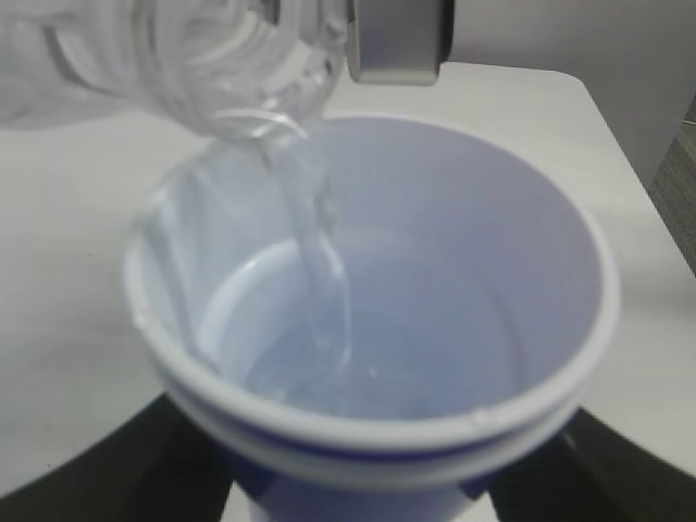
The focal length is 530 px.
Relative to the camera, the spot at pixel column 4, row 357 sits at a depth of 26.2 cm.
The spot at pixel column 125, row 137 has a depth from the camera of 42.9 cm.
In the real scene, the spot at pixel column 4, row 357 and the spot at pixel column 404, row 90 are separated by 40.9 cm, point to point.
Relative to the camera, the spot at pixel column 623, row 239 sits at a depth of 36.7 cm.
